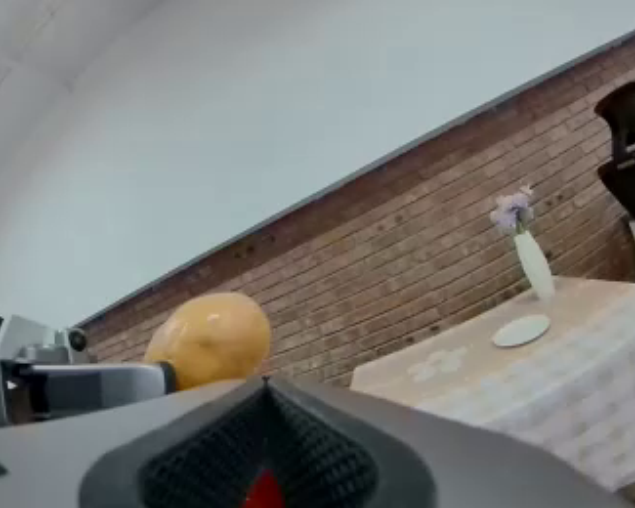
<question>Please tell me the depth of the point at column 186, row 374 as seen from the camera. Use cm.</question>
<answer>14.9</answer>
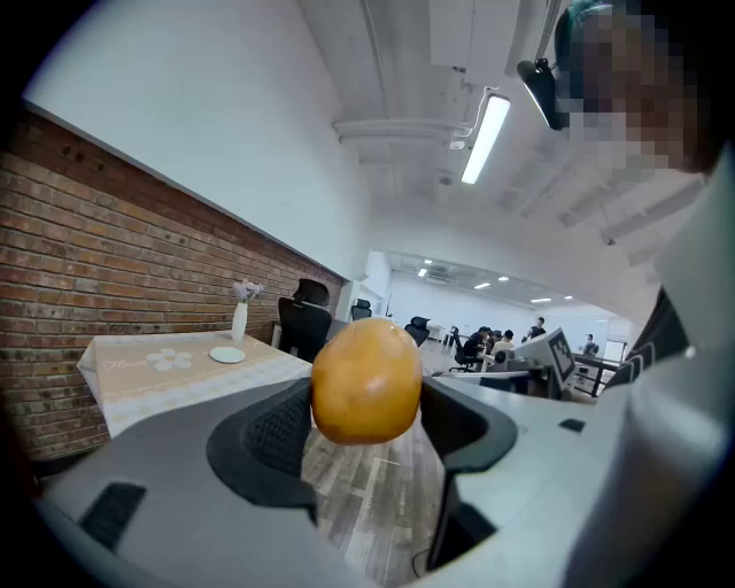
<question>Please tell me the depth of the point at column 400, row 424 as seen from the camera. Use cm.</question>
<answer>7.5</answer>
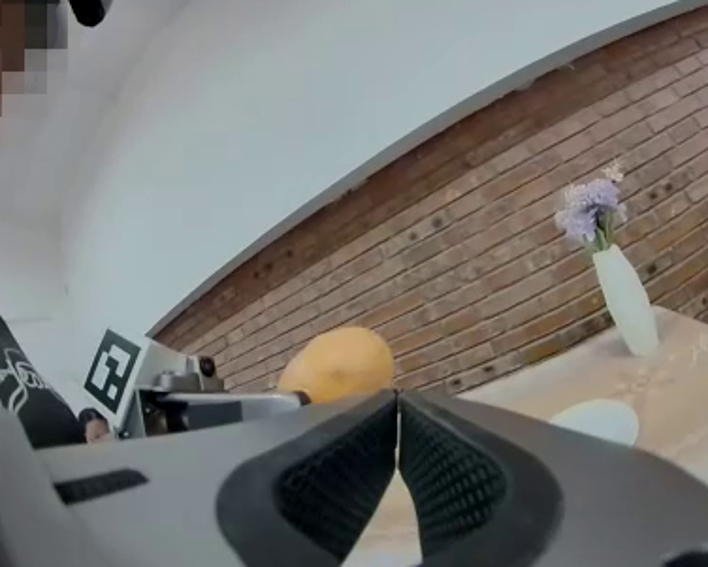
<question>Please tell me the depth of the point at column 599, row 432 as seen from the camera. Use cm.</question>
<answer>28.9</answer>
